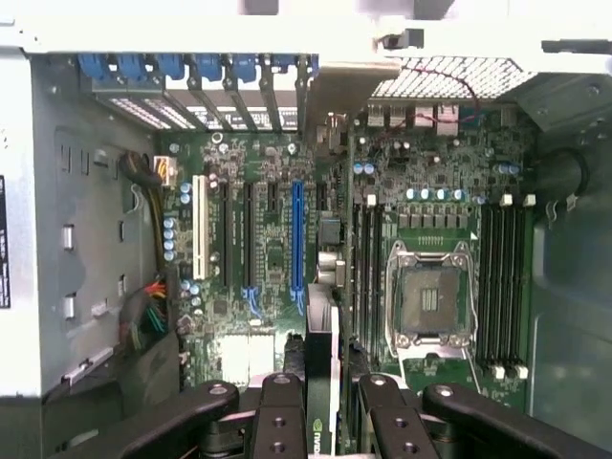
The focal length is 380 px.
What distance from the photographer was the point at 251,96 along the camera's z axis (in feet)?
0.74

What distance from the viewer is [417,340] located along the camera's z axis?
32.7cm

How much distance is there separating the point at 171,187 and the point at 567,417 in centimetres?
36.4

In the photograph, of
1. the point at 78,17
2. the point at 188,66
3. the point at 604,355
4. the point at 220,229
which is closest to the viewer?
the point at 78,17

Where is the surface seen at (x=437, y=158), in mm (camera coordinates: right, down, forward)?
(110, -63, 312)

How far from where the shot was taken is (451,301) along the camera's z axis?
0.33m

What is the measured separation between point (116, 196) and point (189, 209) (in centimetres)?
7.0

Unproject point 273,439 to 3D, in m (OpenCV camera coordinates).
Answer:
(-0.006, 0.042, 0.077)

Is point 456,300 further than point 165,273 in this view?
Yes

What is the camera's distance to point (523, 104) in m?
0.27

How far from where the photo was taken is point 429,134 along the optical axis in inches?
12.41

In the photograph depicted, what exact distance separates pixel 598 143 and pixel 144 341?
0.35m

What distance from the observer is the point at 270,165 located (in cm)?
32.3

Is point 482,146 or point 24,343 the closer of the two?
point 24,343

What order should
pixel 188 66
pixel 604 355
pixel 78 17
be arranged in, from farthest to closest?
pixel 604 355
pixel 188 66
pixel 78 17

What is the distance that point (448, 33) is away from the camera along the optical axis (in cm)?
17.1

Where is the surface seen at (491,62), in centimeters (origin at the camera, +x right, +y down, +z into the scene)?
(10.6, -9.8, 21.3)

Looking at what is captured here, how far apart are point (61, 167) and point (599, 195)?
0.34 meters

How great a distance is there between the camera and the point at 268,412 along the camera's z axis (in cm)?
8.8

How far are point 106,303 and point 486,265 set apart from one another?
0.981ft

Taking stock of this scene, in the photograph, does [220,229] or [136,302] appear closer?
[136,302]

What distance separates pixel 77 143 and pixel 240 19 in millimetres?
118

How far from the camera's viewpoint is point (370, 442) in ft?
0.28
